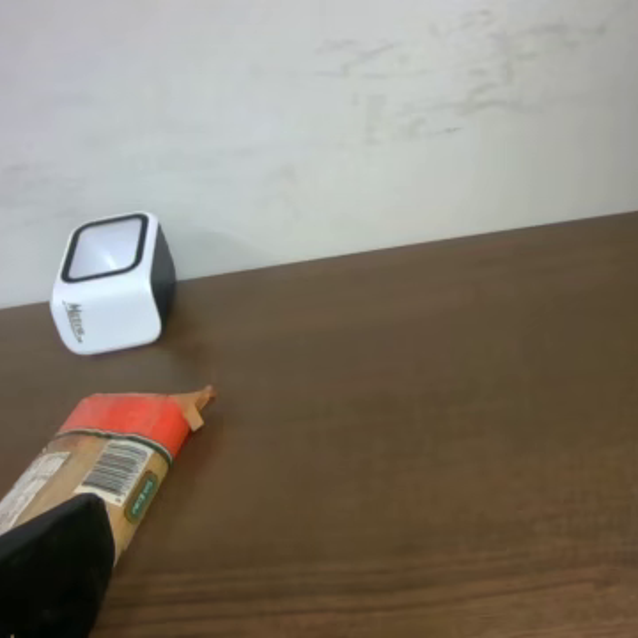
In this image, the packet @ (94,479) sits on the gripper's left.
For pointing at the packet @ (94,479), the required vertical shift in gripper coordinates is down.
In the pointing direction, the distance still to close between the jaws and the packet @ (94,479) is 18.2 cm.
